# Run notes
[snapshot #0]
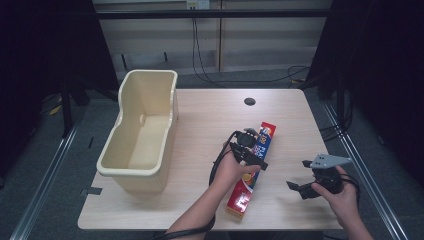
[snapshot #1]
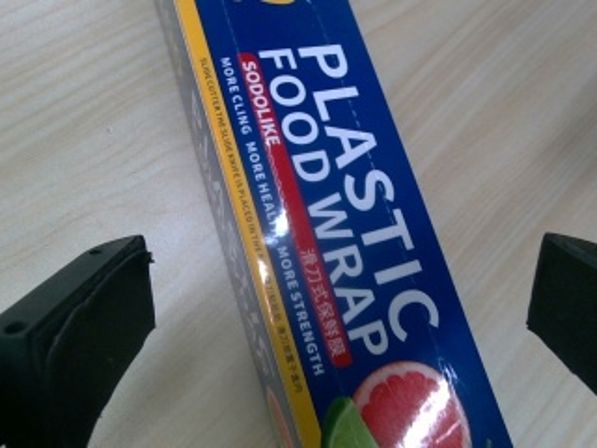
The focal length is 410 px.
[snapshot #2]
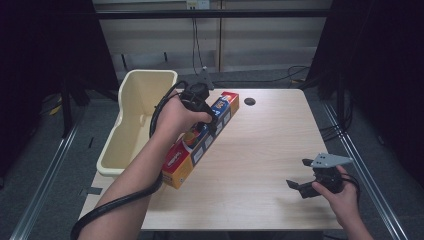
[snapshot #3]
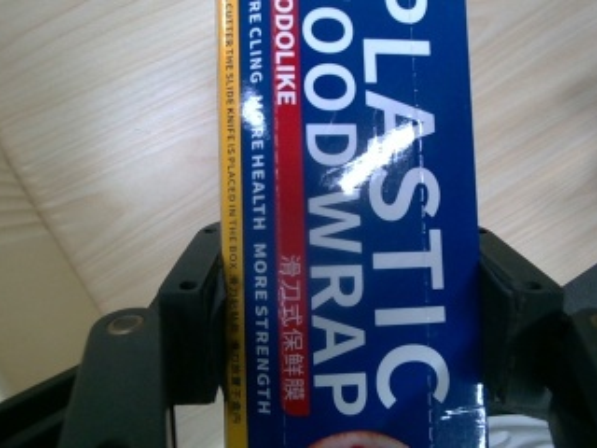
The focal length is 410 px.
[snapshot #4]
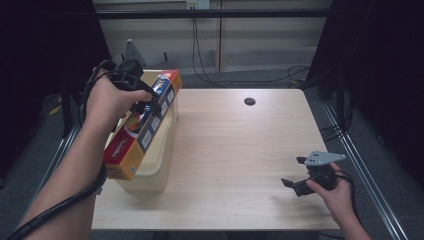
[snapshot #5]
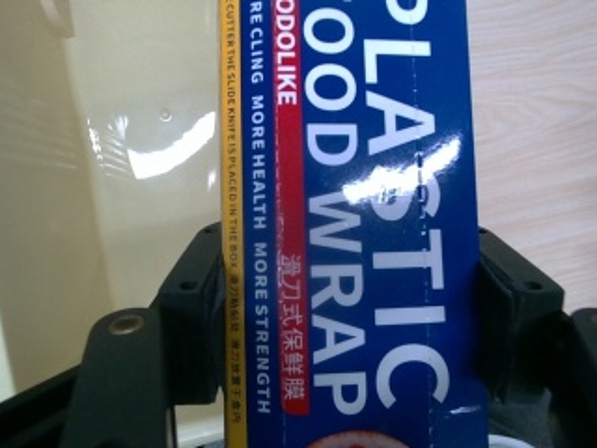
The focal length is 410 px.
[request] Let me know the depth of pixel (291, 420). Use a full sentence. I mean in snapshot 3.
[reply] Relative to the camera, pixel (291, 420) sits at a depth of 7.8 cm.
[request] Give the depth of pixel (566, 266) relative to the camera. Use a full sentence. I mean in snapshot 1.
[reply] Seen from the camera, pixel (566, 266) lies at a depth of 8.1 cm.
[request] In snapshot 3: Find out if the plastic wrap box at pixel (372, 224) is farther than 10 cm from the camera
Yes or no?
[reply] no
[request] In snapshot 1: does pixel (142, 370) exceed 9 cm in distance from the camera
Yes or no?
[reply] yes
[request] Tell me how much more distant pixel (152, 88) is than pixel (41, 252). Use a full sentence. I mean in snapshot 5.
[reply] The distance from the camera to pixel (152, 88) exceeds that to pixel (41, 252) by 9.6 cm.
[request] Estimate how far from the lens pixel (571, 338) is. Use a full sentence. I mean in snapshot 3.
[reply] The scene depth at pixel (571, 338) is 6.4 cm.
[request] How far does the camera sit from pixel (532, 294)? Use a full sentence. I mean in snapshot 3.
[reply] Pixel (532, 294) lies at roughly 6.9 cm from the camera.
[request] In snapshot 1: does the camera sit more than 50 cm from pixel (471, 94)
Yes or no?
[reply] no
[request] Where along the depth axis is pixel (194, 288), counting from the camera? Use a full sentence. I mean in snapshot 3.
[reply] From the look of it, pixel (194, 288) is 7.2 cm from the camera.
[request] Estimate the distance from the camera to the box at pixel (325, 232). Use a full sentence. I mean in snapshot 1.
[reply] From the look of it, the box at pixel (325, 232) is 10.0 cm from the camera.
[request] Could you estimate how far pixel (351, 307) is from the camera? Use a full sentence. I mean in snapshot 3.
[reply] The z-distance from the camera to pixel (351, 307) is 8.1 cm.
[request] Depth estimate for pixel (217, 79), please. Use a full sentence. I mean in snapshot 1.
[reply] The distance from the camera to pixel (217, 79) is 10.5 cm.
